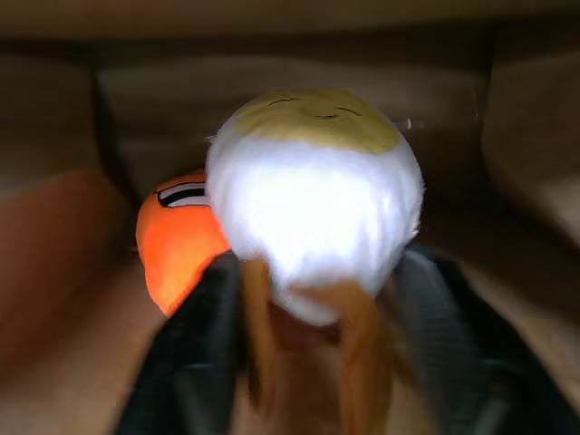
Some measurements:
The surface at column 322, row 200 sits eight centimetres from the camera.
The range from the camera to the surface at column 275, row 288 is eight centimetres.
The surface at column 239, row 317 sits eight centimetres from the camera.
In this image, the depth of the surface at column 301, row 192 is roughly eight centimetres.
The vector from the surface at column 301, row 192 to the surface at column 239, row 317 has a length of three centimetres.
The surface at column 319, row 190 and the surface at column 226, row 128 differ in depth, and the closer of them is the surface at column 319, row 190.
The estimated depth of the surface at column 481, row 370 from the camera is six centimetres.
